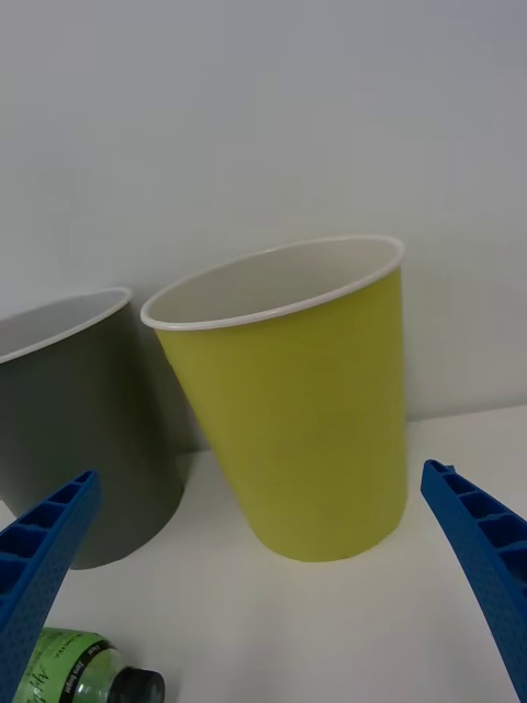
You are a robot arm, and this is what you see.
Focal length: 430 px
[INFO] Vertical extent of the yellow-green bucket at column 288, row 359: 9.0 inches
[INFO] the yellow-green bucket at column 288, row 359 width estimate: 6.4 inches
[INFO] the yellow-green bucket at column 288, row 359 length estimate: 11.0 inches
